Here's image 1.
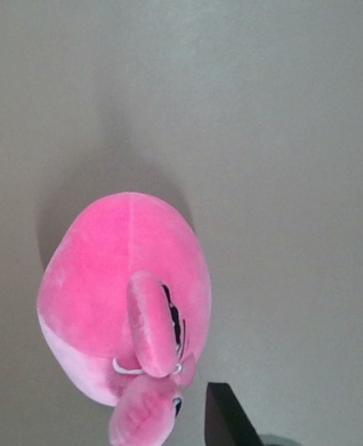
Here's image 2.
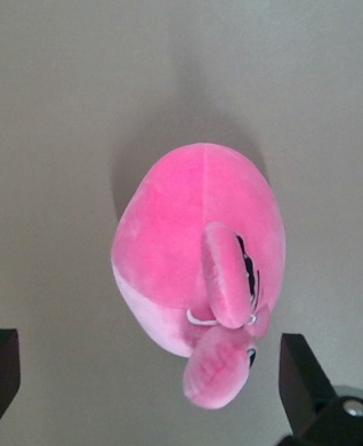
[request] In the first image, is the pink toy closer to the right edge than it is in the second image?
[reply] no
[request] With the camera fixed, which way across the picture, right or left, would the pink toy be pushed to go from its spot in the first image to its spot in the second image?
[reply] right
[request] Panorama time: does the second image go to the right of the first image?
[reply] no
